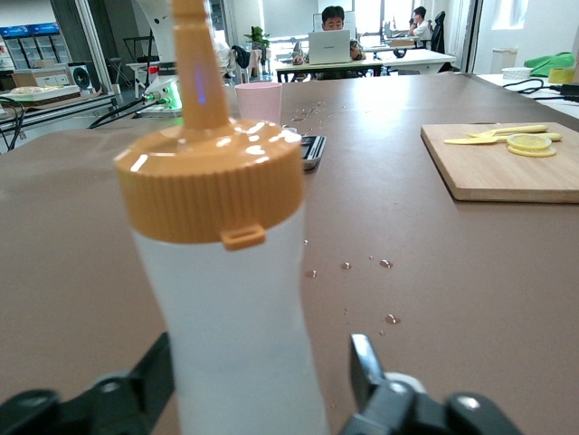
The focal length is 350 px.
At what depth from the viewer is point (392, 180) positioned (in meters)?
0.484

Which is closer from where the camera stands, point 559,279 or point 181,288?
point 181,288

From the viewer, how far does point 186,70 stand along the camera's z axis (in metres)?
0.087

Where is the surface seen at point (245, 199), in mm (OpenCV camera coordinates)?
(-11, -5, 84)

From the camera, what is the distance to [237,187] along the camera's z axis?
8.2cm

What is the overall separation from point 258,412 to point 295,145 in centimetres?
8.9

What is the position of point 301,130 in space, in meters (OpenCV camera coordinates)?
(0.022, -0.195, 0.778)

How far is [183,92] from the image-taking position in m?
0.090

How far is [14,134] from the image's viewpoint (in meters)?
1.378

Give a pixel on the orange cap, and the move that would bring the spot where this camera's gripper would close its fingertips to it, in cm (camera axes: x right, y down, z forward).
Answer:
[211, 176], offset (-0.7, -6.9, -8.5)

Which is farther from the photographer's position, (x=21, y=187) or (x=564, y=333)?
(x=21, y=187)

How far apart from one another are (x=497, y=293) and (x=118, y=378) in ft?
0.864

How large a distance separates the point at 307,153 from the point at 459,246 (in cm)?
29.6

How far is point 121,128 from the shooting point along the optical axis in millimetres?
930

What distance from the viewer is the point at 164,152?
83 millimetres

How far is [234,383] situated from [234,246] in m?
0.052

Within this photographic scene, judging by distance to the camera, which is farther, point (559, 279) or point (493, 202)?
point (493, 202)

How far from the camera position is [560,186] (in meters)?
0.393
